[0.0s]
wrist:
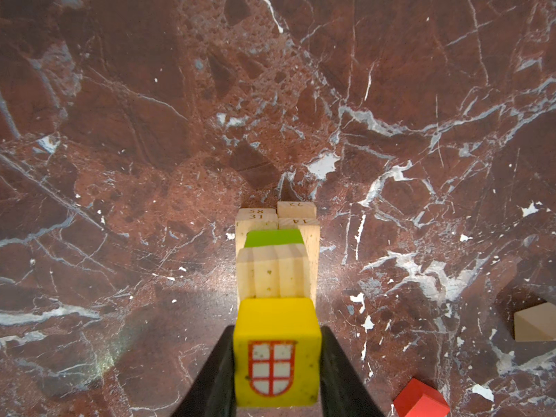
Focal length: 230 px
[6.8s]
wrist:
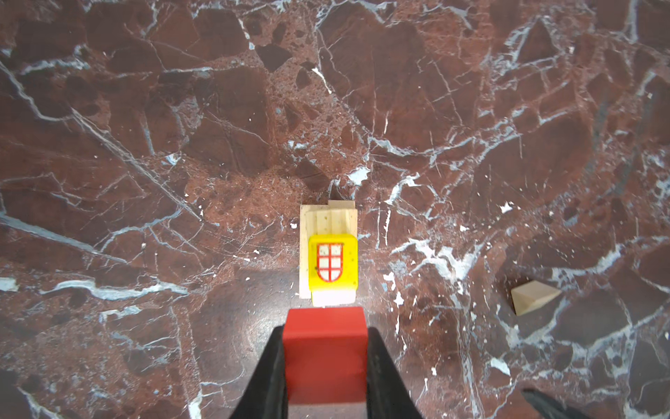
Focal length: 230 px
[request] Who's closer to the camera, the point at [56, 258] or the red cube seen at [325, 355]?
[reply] The red cube seen at [325, 355], by the look of it.
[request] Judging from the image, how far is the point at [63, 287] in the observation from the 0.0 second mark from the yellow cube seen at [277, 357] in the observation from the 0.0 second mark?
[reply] Best guess: 18.1 centimetres.
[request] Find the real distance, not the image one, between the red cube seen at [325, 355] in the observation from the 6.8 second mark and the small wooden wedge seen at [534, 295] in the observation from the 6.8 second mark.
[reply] Approximately 25.2 centimetres.
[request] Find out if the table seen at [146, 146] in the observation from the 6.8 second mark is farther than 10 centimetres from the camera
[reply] Yep.
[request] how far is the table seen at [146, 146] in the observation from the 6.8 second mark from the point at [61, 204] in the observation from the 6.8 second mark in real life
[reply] It's about 8.9 centimetres.
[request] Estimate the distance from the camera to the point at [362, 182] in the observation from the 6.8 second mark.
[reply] Maybe 23.1 centimetres.
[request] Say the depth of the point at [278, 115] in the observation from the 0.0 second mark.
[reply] It's about 14.8 centimetres away.
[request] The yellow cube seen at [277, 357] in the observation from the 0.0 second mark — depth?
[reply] Close to 7.7 centimetres.
